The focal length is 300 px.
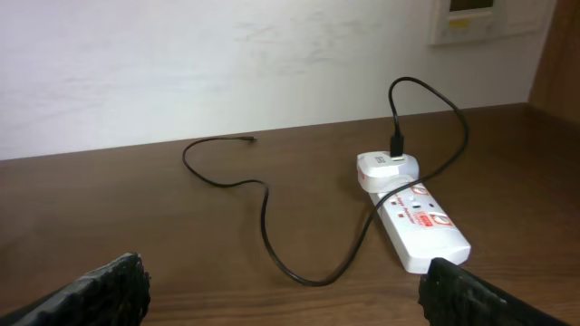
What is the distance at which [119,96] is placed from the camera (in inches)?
22.56

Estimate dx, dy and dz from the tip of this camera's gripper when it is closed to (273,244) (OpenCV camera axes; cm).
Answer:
(-1.6, 6.0, 24.3)

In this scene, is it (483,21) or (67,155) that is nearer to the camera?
(483,21)

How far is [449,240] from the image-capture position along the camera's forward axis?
0.937 ft

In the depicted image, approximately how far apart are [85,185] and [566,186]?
0.72m

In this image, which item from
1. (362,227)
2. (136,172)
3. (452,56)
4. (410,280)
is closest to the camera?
(410,280)

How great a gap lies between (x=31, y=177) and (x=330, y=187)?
1.803 ft

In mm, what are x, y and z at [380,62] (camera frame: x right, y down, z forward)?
(182, -196, 575)

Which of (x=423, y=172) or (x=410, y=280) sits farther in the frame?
(x=423, y=172)

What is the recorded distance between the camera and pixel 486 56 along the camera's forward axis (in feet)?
1.91

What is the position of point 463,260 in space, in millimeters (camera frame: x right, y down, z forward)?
(170, 95, 281)

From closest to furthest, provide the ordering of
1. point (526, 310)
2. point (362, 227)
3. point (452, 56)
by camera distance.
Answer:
point (526, 310) < point (362, 227) < point (452, 56)

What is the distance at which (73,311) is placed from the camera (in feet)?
0.21

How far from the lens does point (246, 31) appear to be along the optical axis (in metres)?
0.53

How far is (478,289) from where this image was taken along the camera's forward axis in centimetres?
7.1

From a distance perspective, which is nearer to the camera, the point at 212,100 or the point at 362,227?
the point at 362,227

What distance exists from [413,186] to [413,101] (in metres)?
0.32

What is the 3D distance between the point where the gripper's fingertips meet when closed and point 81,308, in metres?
0.06

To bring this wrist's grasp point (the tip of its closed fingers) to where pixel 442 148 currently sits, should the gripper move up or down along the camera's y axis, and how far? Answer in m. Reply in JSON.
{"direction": "up", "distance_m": 0.059}

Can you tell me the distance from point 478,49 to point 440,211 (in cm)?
42.8

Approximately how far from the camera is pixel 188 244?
351mm

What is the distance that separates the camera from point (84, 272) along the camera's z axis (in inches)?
12.89

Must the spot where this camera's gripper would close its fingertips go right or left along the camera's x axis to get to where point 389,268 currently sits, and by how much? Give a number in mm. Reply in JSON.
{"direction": "right", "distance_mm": 103}

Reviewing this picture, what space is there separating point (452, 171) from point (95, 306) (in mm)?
465

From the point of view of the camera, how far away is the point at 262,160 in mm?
515

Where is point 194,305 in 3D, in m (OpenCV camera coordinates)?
(-0.088, 0.136, 0.277)

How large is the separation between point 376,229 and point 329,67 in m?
0.35
